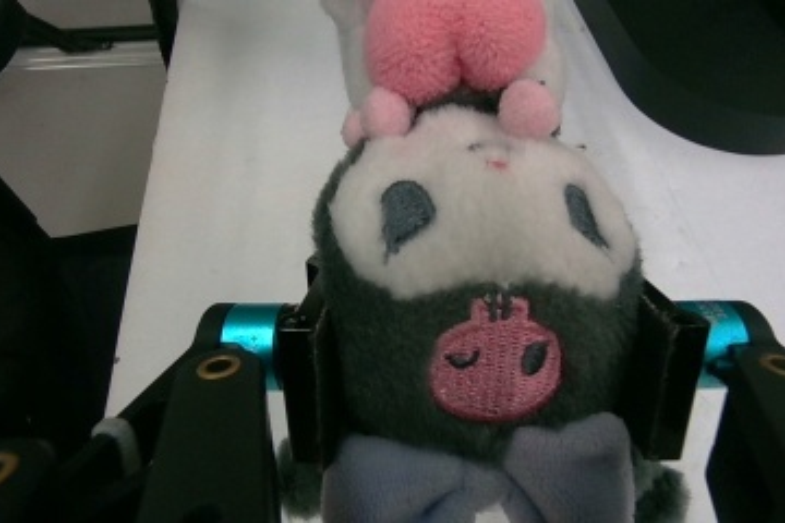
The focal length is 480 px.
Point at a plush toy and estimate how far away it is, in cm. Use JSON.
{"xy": [426, 49], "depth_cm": 6.2}
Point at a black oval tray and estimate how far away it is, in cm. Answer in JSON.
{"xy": [751, 73], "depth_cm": 31.1}
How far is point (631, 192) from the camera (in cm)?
26.5
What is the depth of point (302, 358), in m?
0.065
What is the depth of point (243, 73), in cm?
32.1
